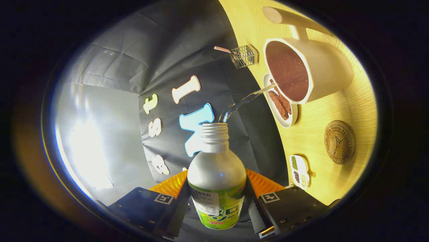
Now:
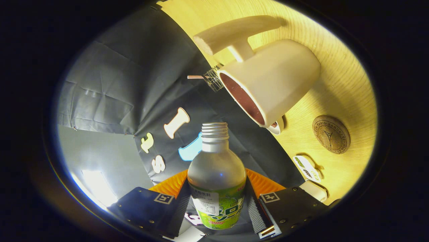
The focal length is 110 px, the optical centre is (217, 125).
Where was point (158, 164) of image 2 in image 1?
[154, 128]
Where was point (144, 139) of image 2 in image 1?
[149, 99]
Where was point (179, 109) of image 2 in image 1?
[193, 76]
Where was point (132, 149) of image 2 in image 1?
[133, 107]
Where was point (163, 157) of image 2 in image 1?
[162, 121]
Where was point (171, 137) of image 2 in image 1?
[176, 102]
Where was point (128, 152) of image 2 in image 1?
[128, 111]
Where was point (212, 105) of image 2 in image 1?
[228, 81]
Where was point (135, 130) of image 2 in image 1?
[142, 90]
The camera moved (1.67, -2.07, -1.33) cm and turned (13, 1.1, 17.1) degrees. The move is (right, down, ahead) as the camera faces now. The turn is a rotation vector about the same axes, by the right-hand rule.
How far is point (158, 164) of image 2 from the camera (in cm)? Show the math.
Same point in image 1: (154, 128)
Lens distortion: too large to triangulate
Estimated depth ≈ 91.6 cm
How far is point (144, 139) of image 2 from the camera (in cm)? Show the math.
Same point in image 1: (149, 99)
Lens distortion: too large to triangulate
Estimated depth ≈ 108.8 cm
